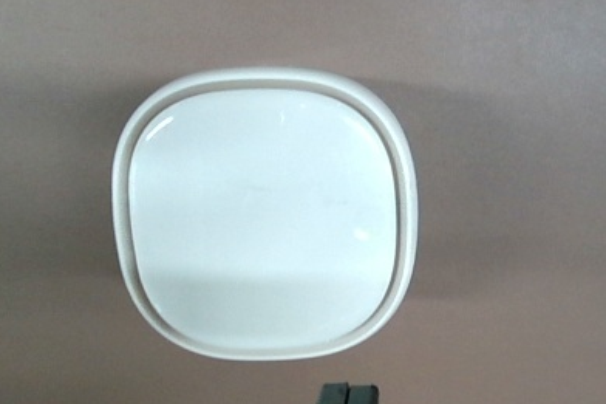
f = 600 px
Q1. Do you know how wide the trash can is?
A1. 0.132 metres

